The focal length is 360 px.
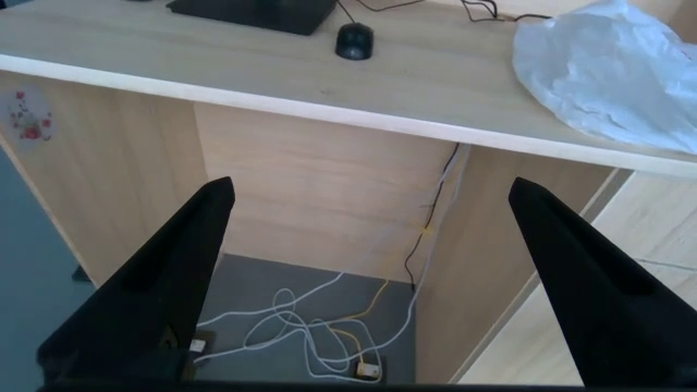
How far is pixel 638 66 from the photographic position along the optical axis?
33.7 cm

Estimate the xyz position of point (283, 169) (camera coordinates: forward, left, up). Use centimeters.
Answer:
(102.9, 19.1, 9.5)

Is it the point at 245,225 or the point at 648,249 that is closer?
the point at 648,249

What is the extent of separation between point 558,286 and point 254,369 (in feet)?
3.776

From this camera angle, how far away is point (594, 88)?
0.376 metres

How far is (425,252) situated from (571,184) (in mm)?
726

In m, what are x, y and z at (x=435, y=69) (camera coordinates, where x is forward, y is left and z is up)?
(0.470, -0.110, 0.175)

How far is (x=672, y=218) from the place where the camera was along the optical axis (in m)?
0.415

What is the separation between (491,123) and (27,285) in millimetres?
1523

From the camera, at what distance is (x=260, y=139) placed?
38.10 inches

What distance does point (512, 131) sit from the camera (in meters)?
0.363

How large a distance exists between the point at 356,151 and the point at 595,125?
2.101ft

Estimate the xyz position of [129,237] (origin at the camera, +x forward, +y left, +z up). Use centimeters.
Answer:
(76.4, 47.5, -7.5)

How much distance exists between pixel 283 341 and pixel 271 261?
29.7 cm

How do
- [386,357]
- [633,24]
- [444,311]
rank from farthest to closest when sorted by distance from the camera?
1. [386,357]
2. [444,311]
3. [633,24]

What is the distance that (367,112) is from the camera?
14.05 inches

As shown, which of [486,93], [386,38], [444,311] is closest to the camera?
[486,93]

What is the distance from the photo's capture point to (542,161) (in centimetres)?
56.5

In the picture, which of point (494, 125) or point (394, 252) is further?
point (394, 252)

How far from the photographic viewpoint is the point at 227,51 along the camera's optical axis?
0.436 meters

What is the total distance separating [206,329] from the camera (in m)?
1.158

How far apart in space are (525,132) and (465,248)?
525mm

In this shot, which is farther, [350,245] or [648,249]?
[350,245]
